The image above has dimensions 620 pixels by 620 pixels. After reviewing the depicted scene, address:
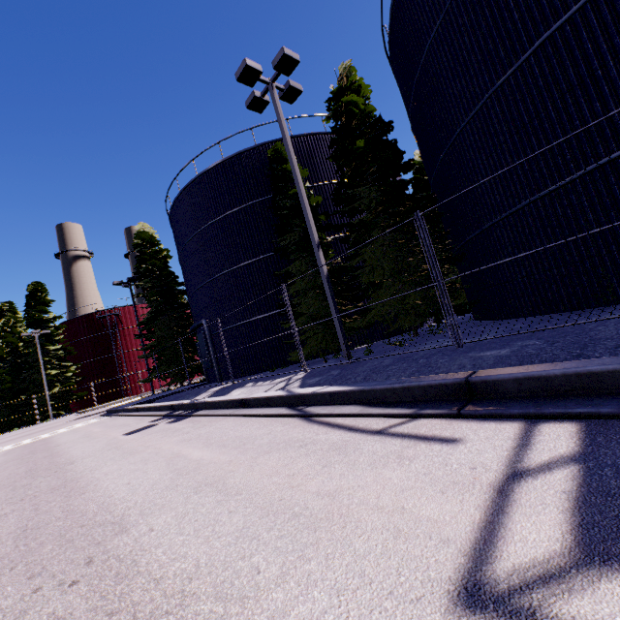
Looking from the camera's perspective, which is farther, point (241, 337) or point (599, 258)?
point (241, 337)

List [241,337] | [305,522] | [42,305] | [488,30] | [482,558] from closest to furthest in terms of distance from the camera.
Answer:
[482,558] < [305,522] < [488,30] < [241,337] < [42,305]

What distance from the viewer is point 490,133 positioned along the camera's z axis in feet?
28.0

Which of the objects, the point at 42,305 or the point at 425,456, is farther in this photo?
the point at 42,305

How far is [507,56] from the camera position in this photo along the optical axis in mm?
7645

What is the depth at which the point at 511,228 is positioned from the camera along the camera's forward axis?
866cm

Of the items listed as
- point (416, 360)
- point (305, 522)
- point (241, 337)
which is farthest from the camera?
point (241, 337)

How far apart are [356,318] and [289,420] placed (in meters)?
9.71

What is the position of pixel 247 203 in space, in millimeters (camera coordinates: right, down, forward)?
(-3471, -5892, 17219)

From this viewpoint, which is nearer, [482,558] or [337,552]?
[482,558]

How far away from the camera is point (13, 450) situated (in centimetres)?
1248

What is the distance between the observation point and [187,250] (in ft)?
65.8

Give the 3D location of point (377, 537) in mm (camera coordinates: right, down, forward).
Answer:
(369, 1246, 1700)

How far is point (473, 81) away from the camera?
8680 mm

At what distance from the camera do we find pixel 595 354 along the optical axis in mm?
3914

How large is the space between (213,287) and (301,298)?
731 centimetres

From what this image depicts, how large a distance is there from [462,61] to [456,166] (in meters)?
2.78

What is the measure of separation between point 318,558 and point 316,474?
1.04 metres

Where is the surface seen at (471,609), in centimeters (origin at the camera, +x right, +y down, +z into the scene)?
(61, 113, 117)

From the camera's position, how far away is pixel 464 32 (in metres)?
8.55

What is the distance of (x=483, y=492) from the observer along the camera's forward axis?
1831mm

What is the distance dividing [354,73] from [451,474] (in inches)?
664

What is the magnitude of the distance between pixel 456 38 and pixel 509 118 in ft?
10.3
